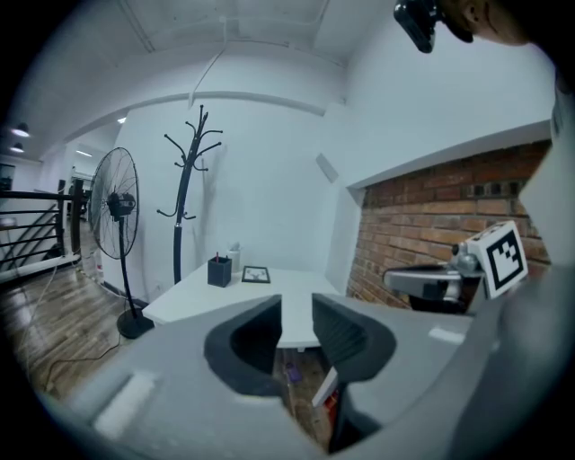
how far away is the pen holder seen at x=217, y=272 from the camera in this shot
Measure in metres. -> Looks like 0.546 m.
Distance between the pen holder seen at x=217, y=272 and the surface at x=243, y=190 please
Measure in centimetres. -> 63.9 cm
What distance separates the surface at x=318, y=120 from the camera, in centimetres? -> It's 105.6 cm away.
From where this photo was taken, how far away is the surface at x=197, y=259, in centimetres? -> The depth is 92.0 cm.
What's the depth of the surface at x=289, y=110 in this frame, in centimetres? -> The surface at x=289, y=110 sits about 101.1 cm away.
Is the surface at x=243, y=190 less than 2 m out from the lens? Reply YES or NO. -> YES
